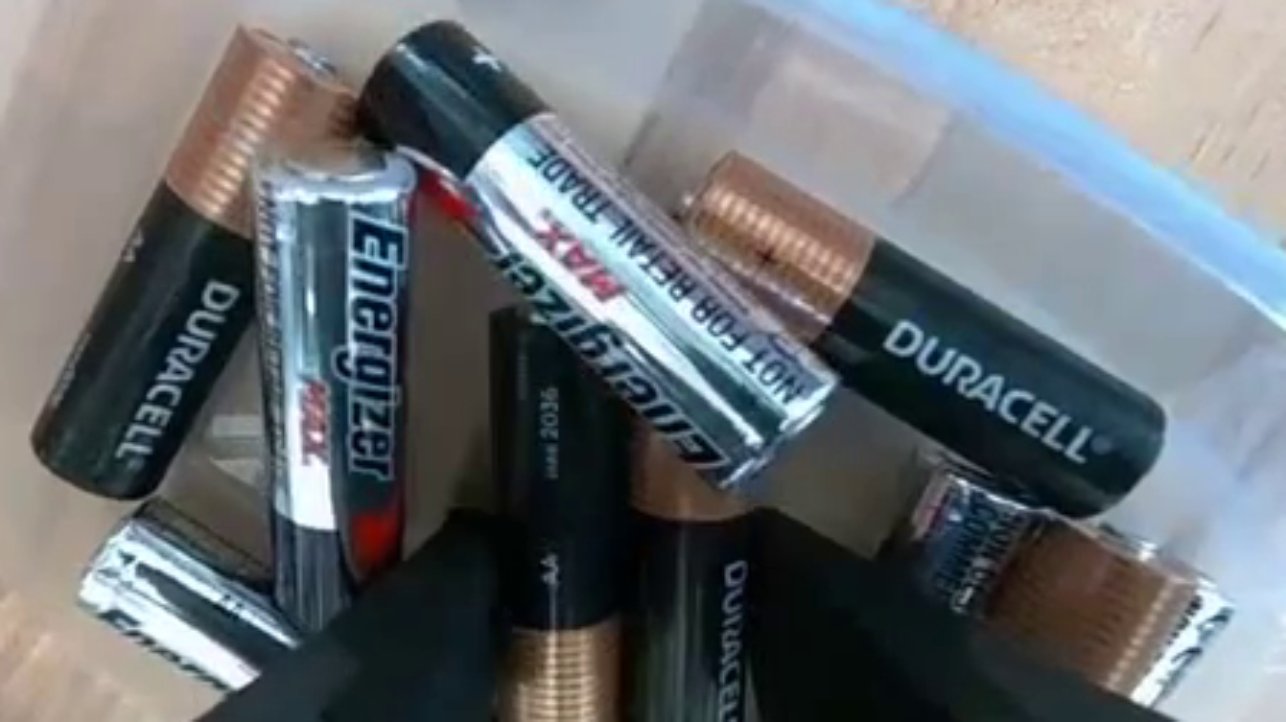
Which direction, right or left, is a sideways-moving arm going if it passes over the copper-and-black battery at <556, 415> before the black-and-copper battery at <1011, 401>? Answer: right
Which way does the copper-and-black battery at <556, 415> slide in the picture if it's pulled toward the black-and-copper battery at <1011, 401>, left or right? Answer: right
